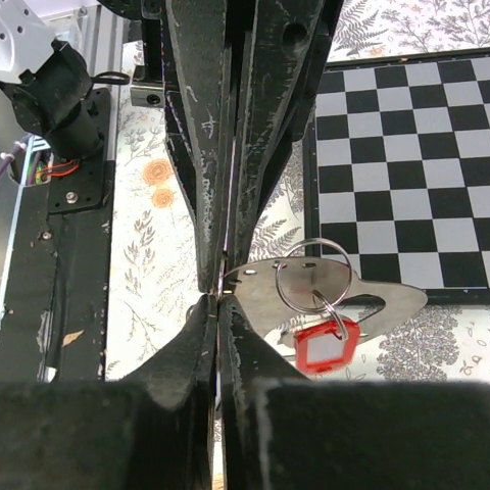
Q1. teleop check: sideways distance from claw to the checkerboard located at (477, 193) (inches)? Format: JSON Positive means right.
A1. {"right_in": 9.9}

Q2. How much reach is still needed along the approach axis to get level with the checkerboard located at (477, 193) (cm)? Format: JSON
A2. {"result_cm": 23.6}

